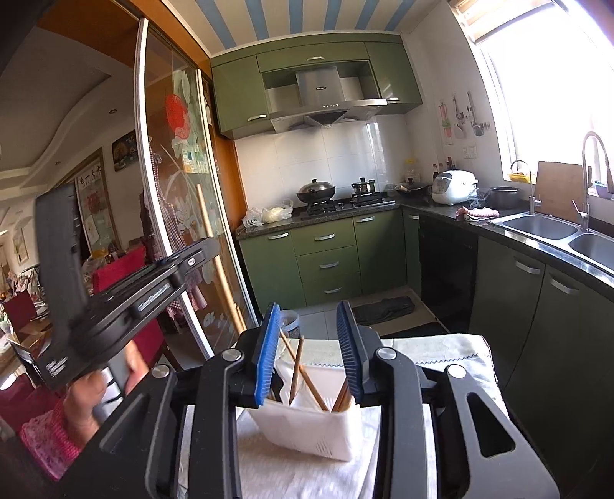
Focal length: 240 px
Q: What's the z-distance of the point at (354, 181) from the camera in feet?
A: 6.9
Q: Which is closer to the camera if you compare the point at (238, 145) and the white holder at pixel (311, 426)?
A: white holder at pixel (311, 426)
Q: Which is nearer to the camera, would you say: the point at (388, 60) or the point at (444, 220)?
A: point at (444, 220)
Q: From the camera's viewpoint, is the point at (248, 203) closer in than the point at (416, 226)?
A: no
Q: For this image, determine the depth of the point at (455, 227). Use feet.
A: 3.3
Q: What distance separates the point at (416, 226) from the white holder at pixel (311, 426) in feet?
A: 5.0
